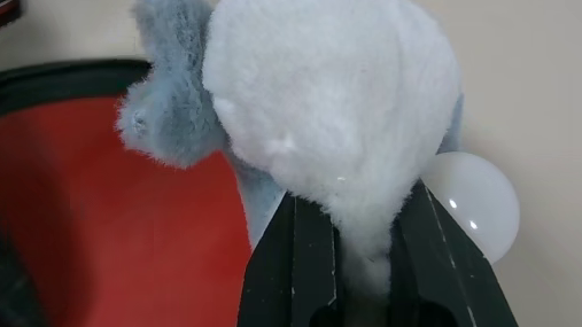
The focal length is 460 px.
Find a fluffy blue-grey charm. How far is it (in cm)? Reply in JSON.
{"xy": [312, 94], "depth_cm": 7.0}
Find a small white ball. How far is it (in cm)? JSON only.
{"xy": [479, 203], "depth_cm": 9.7}
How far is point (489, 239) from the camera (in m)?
0.10
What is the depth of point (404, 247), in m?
0.07
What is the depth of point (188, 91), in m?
0.08
